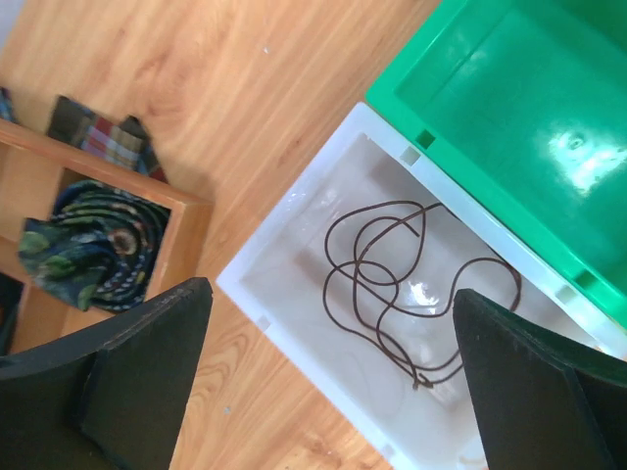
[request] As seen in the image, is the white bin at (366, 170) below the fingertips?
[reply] no
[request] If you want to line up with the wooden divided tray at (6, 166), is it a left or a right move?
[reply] left
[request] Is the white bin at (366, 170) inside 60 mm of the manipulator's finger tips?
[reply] no
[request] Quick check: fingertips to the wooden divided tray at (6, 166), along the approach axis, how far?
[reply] 16.8 cm
